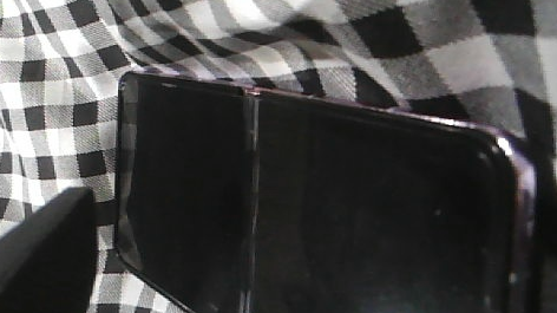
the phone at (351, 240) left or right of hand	right
